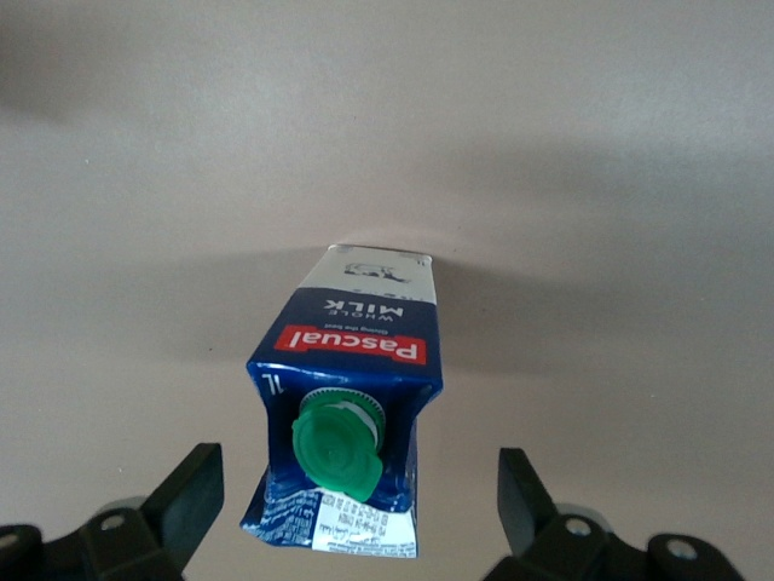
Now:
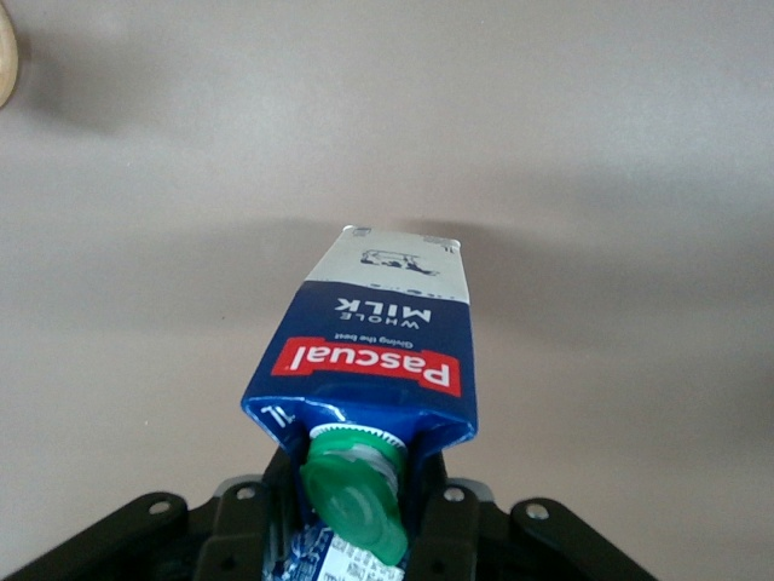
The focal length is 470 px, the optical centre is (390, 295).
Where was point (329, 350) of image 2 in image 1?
moved
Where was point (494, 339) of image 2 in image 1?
[537, 376]
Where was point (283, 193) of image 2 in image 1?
[283, 198]
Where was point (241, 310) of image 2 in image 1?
[231, 339]
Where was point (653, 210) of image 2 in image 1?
[744, 223]
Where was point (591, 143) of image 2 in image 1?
[673, 140]
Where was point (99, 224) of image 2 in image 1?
[54, 234]
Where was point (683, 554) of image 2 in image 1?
out of view
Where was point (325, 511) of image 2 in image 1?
moved
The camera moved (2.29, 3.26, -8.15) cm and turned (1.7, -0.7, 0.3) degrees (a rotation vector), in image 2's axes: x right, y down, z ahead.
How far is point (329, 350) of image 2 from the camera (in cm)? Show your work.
Same point in image 1: it moved, so can't triangulate
Depth by eye ≈ 14.6 cm
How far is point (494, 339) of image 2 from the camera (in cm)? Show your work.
Same point in image 1: (537, 376)
Lens distortion: small
Corrected for the turn = (537, 376) rotated by (-1.7, 0.7, -0.3) degrees = (545, 390)
Disparity in x = 545 − 494 = 51 px
Pixels from centre = 545 − 390 = 155 px
Depth = (focal length × move right − pixels from centre × move ahead) ÷ disparity = (470 × 2.29 − 155 × (-8.15)) ÷ 51 = (1076.3 − (-1263.25)) ÷ 51 = 2339.55 ÷ 51 = 45.9 cm
